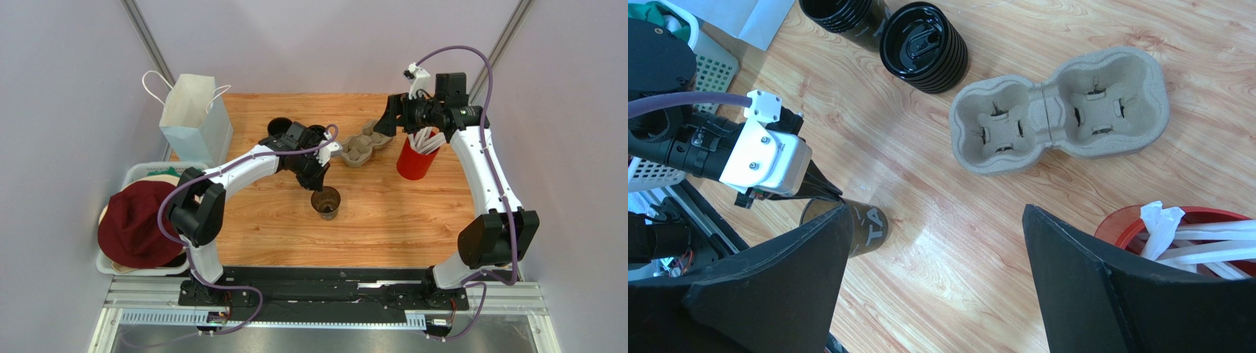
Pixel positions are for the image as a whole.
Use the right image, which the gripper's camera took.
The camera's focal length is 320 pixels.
What's the distance from the claw tips to the taller black cup near (x=842, y=15), in centimeters? -> About 32.4 cm
Would you say the pulp cup carrier near (x=1058, y=110) is left or right of the gripper? -> Right
